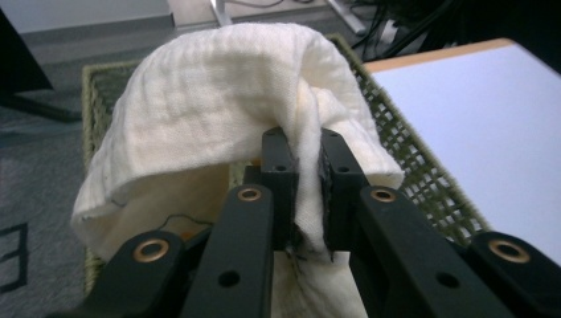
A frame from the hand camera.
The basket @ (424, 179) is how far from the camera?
245 mm.
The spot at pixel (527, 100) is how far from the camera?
482 mm.
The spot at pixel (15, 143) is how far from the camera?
993 mm.
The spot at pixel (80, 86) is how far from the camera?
1179 mm.
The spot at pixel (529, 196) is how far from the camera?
366 mm.
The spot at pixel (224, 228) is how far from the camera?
63 mm.
